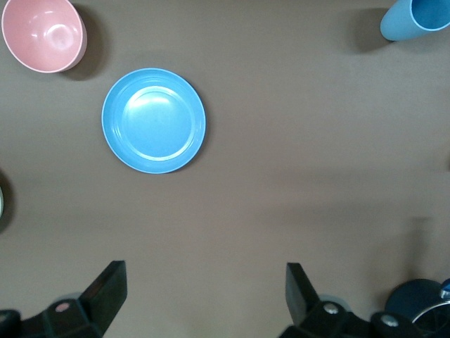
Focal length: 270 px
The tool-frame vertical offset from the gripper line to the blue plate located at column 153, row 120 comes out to eleven centimetres up.
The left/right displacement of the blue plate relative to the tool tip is thirteen centimetres to the left.
